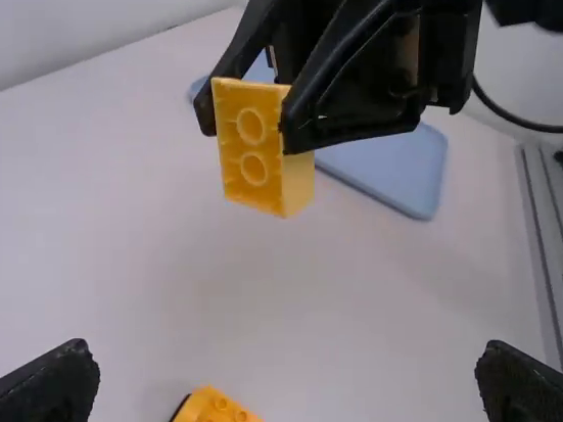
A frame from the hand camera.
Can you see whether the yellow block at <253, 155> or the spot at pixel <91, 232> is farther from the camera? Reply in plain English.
Looks like the spot at pixel <91, 232>.

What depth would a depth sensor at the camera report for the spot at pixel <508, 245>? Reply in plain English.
544 millimetres from the camera.

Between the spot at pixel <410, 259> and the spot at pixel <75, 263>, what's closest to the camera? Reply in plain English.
It's the spot at pixel <75, 263>.

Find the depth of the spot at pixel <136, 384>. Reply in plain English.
It's roughly 274 millimetres from the lens.

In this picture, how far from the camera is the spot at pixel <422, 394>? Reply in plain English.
338 millimetres.

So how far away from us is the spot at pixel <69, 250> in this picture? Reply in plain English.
The spot at pixel <69, 250> sits about 333 millimetres away.

